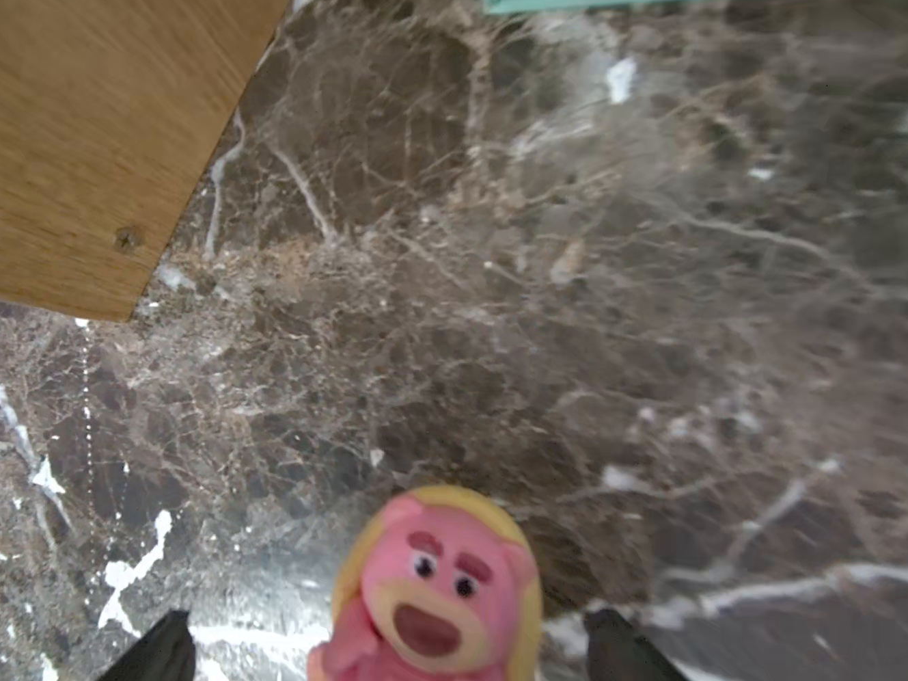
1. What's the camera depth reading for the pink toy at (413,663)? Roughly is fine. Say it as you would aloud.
ten centimetres
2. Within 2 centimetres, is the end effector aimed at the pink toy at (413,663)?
yes
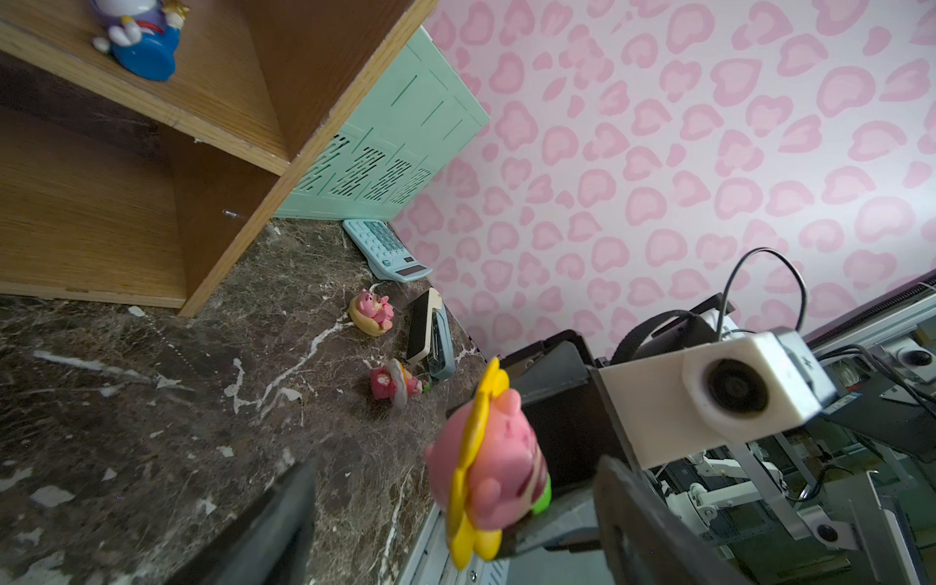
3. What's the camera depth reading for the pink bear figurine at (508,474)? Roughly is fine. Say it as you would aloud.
nine centimetres
